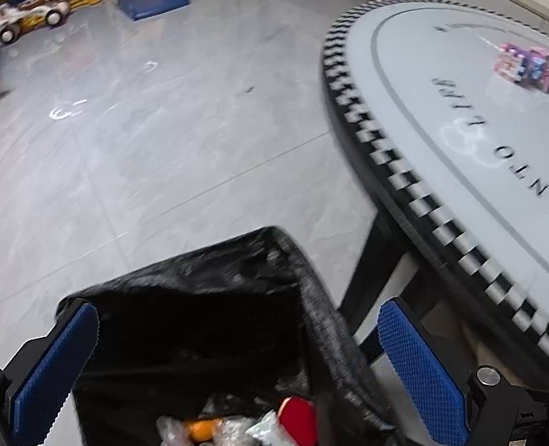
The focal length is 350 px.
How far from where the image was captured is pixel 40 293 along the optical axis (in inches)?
23.78

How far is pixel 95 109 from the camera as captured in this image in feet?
3.336

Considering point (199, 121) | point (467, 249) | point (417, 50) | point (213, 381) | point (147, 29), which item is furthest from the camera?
point (147, 29)

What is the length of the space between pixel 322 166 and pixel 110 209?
52.1 centimetres

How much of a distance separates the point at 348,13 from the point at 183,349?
20.50 inches

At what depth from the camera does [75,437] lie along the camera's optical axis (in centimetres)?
43.9

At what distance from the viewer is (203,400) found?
44.6 cm

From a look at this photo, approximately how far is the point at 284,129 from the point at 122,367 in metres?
0.732

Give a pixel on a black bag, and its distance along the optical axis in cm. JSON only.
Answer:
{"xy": [216, 283], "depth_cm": 39.4}

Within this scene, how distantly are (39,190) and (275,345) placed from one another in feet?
2.515

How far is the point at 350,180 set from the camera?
80.5cm

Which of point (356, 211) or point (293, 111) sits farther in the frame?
point (293, 111)

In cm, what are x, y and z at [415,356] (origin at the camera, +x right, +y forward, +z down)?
(4.0, 8.7, 3.7)

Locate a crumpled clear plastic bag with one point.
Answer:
(177, 440)

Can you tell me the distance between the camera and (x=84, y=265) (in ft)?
2.145

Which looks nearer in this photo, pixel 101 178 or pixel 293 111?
pixel 101 178

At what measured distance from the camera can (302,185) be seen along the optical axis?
796 mm

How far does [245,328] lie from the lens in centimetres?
42.8

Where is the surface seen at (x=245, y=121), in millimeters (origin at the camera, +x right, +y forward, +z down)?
(-78, 944, -285)
